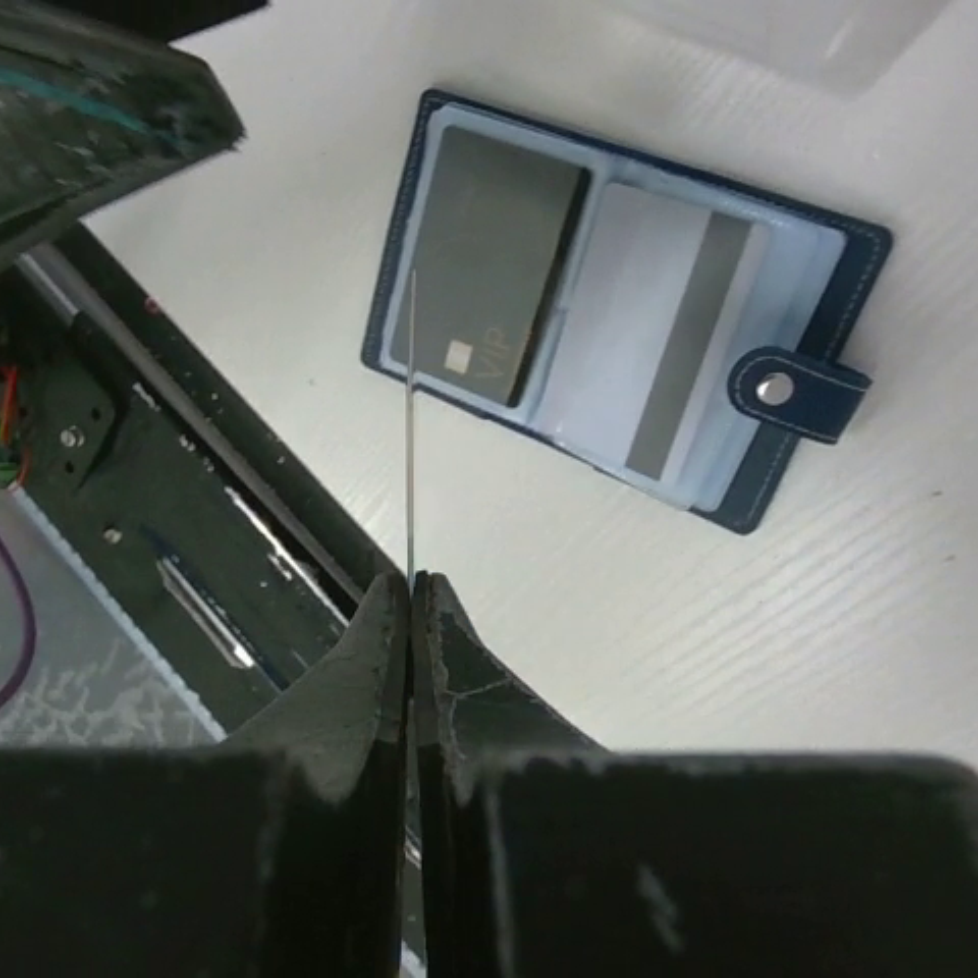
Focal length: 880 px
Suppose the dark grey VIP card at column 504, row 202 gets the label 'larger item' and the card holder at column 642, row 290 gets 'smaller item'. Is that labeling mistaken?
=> yes
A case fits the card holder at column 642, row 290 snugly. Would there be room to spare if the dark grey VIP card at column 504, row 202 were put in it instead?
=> yes
